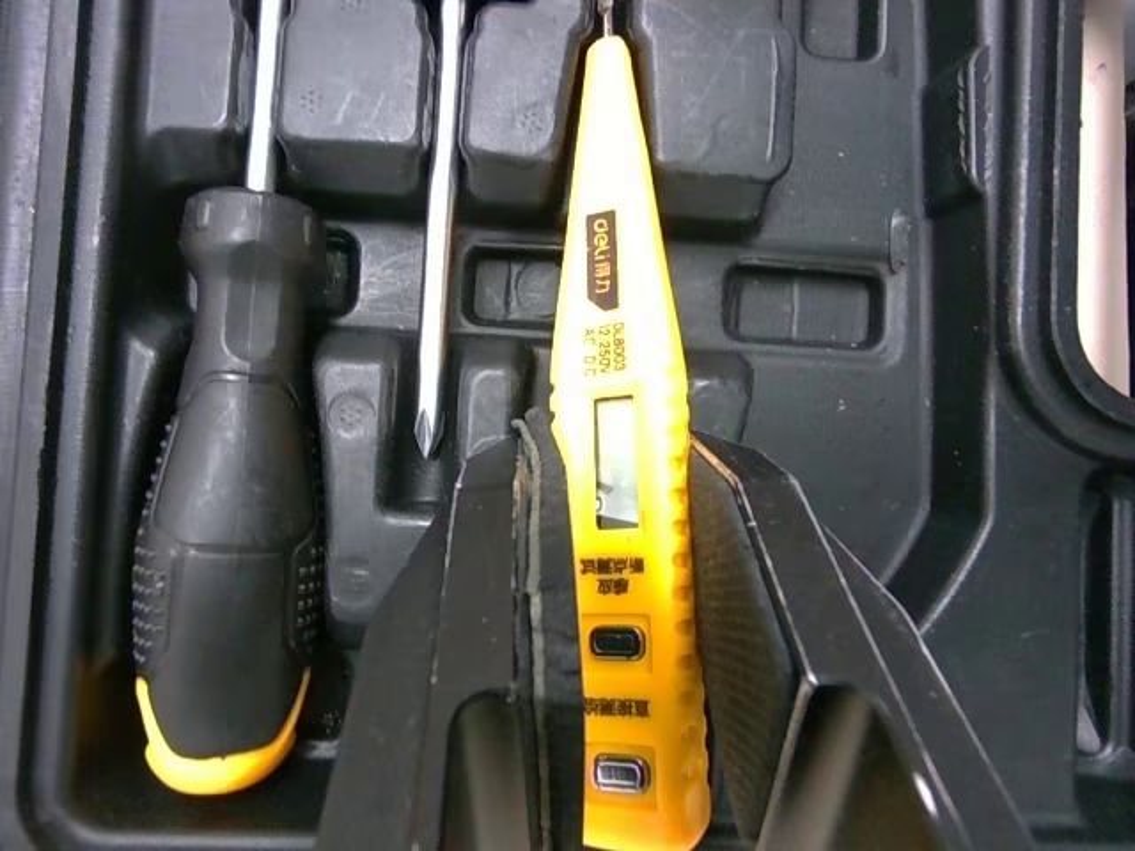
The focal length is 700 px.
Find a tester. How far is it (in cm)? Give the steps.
Position in the image: (609, 266)
Opposite edges: (553, 431), (686, 423)
Size in pixels = √((686 - 553)² + (431 - 423)²) = 133 px
Real size ≈ 1.8 cm
Distance = focal length × real size / size in pixels = 700 × 1.8 / 133 = 9.5 cm
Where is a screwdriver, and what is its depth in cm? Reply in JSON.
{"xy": [229, 513], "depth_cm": 9.7}
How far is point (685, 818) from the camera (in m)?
0.09
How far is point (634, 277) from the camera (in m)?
0.10
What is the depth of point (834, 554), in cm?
6.7
